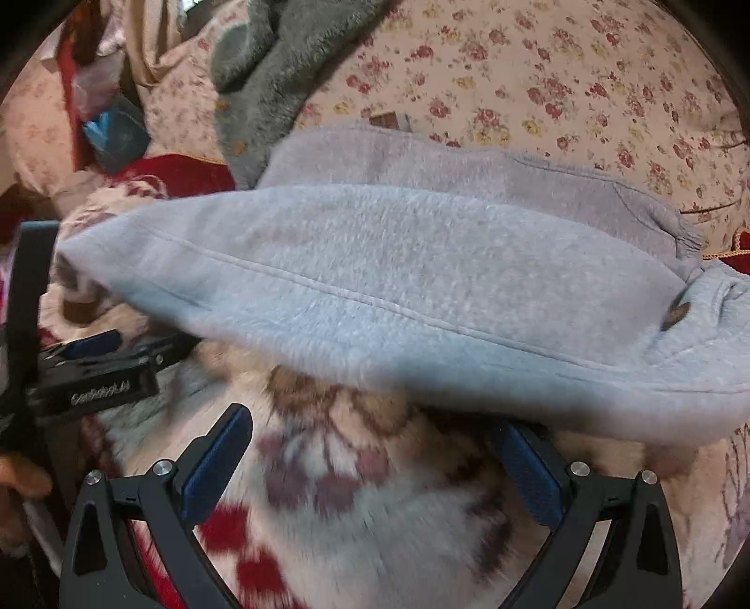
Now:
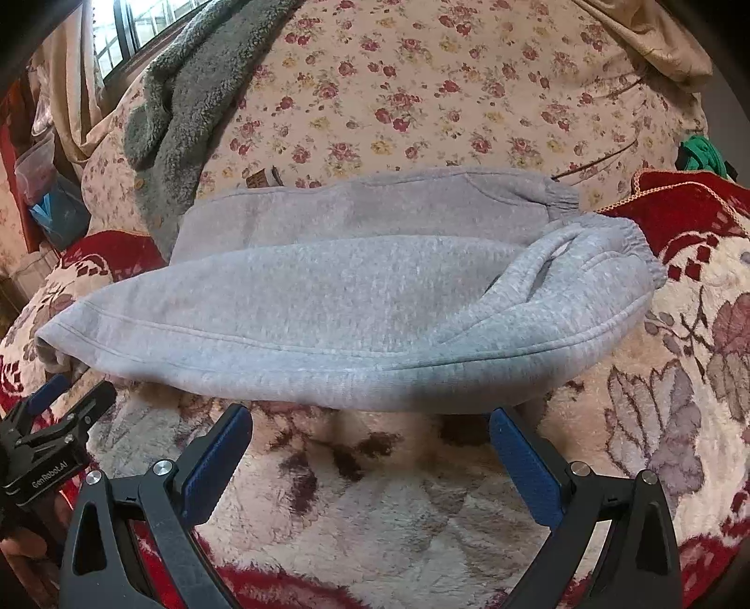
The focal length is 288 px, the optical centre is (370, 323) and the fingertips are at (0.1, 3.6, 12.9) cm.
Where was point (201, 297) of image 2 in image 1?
[320, 233]
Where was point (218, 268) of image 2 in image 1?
[354, 200]
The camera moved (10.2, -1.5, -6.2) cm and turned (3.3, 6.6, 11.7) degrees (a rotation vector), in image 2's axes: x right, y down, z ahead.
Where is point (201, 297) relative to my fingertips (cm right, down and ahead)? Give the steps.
Match in image 1: (320, 233)
Lens distortion: too large to triangulate
Estimated depth: about 25.1 cm
Right of the camera: about -16.9 cm
Down from the camera: about -2.6 cm
Offset = (right, down, depth) - fingertips = (-16.9, -2.6, 25.1) - (0.1, 3.6, 12.9) = (-17.0, -6.2, 12.2) cm
Would the fingertips close on that exact spot? no
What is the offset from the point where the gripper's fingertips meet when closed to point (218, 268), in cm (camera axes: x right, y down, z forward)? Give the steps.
Match in image 1: (354, 200)
Lens distortion: too large to triangulate
Estimated depth: about 25.3 cm
Right of the camera: about -15.1 cm
Down from the camera: about -5.4 cm
Offset = (right, down, depth) - fingertips = (-15.1, -5.4, 25.3) - (0.1, 3.6, 12.9) = (-15.2, -9.0, 12.4) cm
Would the fingertips close on that exact spot? no
